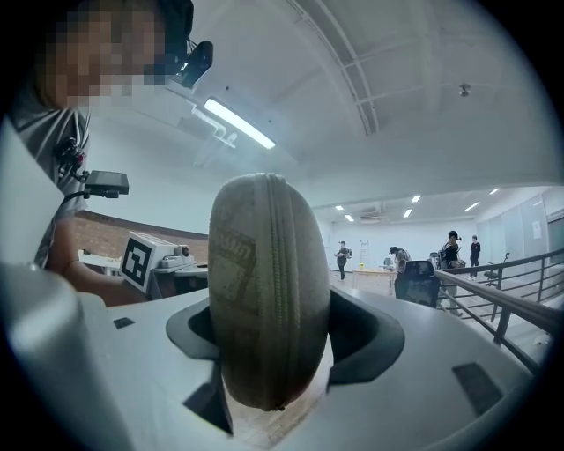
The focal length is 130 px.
If you measured straight from the spot at (262, 158) to the spot at (341, 133) with a ruler, what would you get? [metres] Return JSON.
=> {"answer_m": 1.91}
I want the one farther from the camera, the spot at (376, 137) or the spot at (394, 236). Return JSON.
=> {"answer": "spot at (394, 236)"}
Need depth of the spot at (262, 158) from the camera. [metres] Return JSON.
=> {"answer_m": 3.09}
Estimate the camera's range to the spot at (323, 174). [metres] Return JSON.
=> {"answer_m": 2.74}
Can you tell if the spot at (341, 133) is closer to the camera than the spot at (221, 130)? Return JSON.
=> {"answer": false}
What is the Euclidean distance between the spot at (323, 174) and the spot at (376, 137)? [metres] Return JSON.
=> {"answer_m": 1.35}
From where this photo was taken, how far away is the spot at (355, 167)? [metres] Return JSON.
=> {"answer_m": 2.31}
